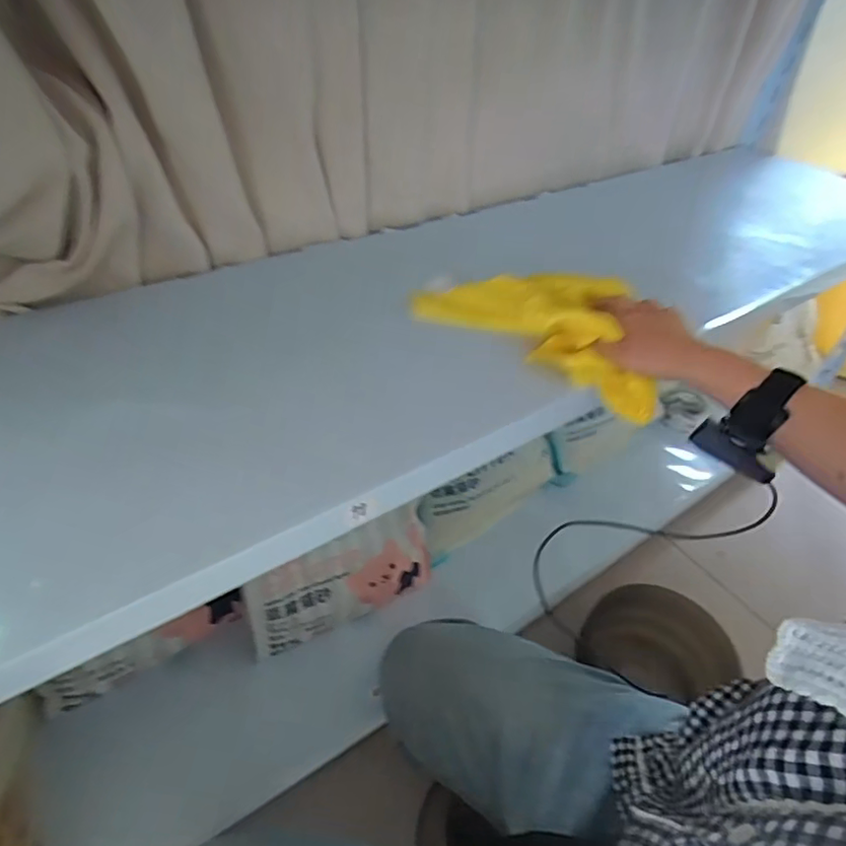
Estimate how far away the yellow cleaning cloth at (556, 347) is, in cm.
59.8
